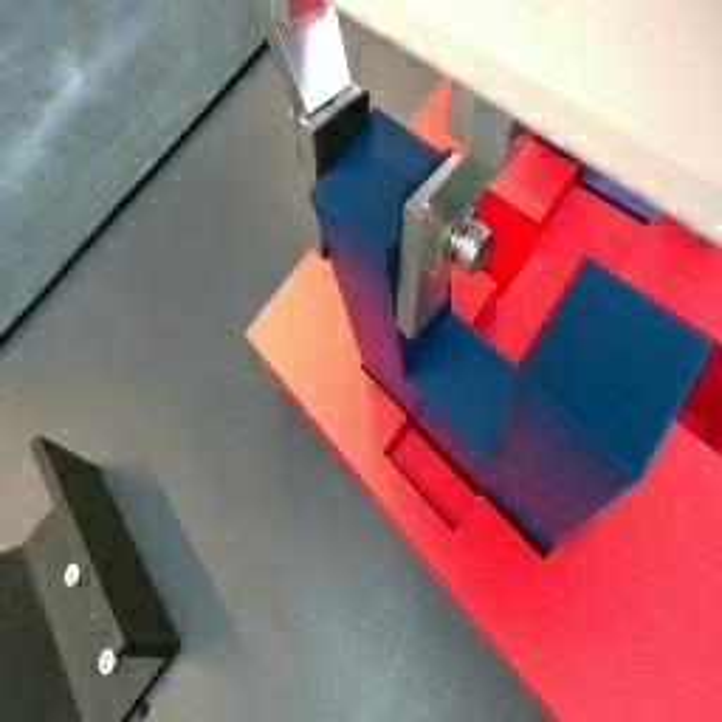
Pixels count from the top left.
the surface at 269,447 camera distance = 27.7 cm.
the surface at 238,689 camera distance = 23.3 cm.
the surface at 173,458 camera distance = 29.1 cm.
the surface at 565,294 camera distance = 10.6 cm.
